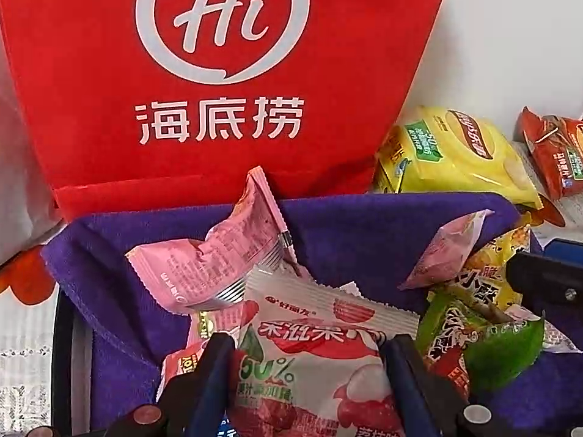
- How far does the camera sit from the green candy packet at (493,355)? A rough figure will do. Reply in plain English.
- The depth at the green candy packet at (493,355) is 18cm.
